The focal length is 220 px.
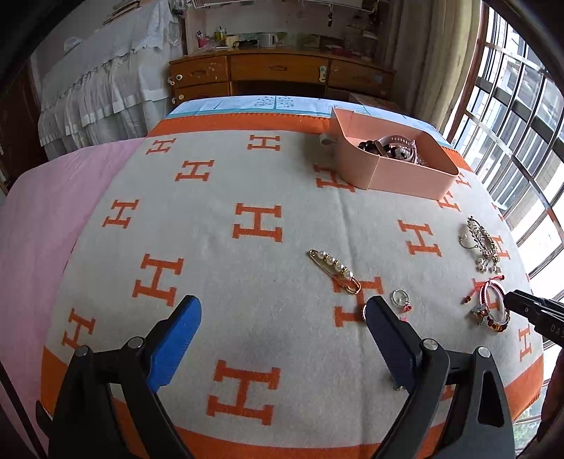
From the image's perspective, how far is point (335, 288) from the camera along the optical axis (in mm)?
167

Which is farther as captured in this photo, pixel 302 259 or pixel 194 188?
pixel 194 188

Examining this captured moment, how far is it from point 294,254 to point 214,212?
9.0 centimetres

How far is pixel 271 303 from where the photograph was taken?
0.16 m

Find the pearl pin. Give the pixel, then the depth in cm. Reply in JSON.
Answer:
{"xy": [335, 270], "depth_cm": 17.5}

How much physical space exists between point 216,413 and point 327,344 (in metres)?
0.10

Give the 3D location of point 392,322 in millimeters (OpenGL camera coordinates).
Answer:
(49, -36, -81)

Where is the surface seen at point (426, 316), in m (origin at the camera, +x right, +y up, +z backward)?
(0.128, -0.068, -0.150)

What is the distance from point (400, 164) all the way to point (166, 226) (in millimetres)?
257

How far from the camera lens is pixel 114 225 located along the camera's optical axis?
0.649 ft

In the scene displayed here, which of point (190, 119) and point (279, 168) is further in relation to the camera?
point (190, 119)

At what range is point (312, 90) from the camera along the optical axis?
928mm

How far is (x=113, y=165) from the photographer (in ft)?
1.58

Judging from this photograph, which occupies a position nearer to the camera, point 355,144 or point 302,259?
point 302,259

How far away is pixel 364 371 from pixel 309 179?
0.663 feet

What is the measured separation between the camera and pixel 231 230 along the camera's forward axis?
0.20 meters

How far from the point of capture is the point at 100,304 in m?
0.14

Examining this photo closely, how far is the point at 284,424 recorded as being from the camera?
106 millimetres
